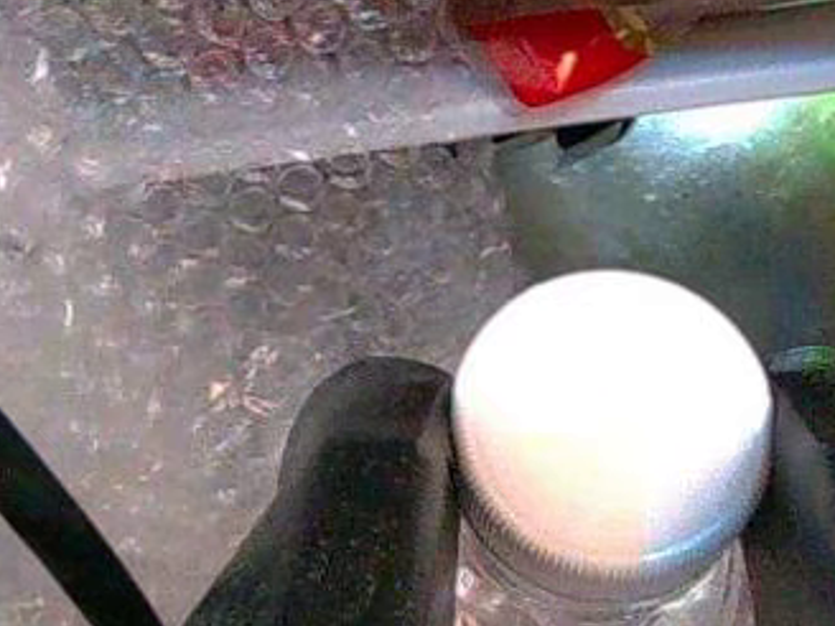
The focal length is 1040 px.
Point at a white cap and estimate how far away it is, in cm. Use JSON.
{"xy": [609, 395], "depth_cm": 8.8}
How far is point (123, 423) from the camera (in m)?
0.202
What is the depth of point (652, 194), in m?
0.519
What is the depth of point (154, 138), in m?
0.219
